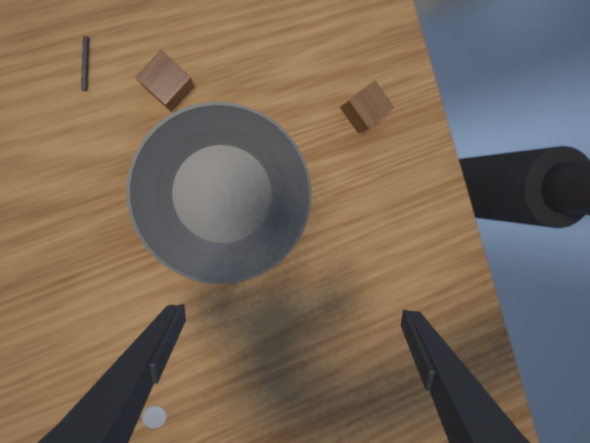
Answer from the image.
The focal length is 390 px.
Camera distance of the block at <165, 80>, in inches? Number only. 13.0
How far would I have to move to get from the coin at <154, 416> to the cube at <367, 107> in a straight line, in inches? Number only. 14.4
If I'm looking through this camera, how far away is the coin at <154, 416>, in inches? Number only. 15.1
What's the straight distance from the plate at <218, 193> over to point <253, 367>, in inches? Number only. 7.2
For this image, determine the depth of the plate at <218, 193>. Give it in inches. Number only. 14.7
